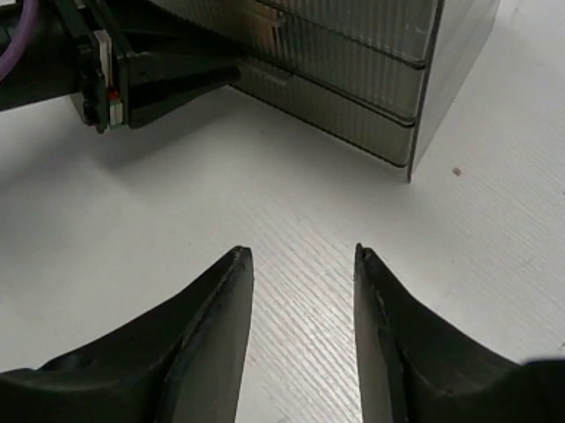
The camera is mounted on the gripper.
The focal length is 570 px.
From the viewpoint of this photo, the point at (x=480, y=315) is 337 millimeters away.
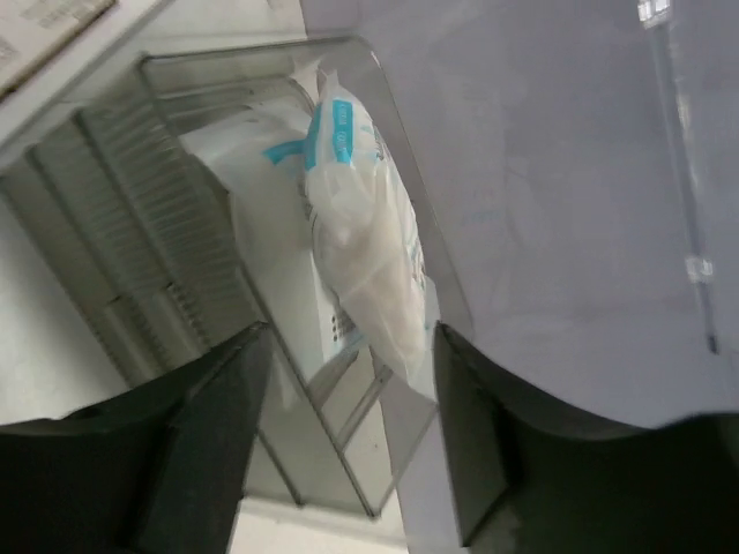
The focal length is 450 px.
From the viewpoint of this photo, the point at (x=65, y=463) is 49 millimeters away.
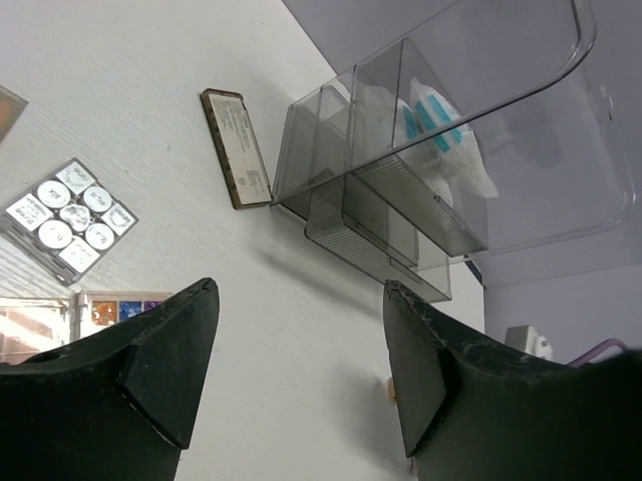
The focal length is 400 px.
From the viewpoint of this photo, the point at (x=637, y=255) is 807 millimeters away.
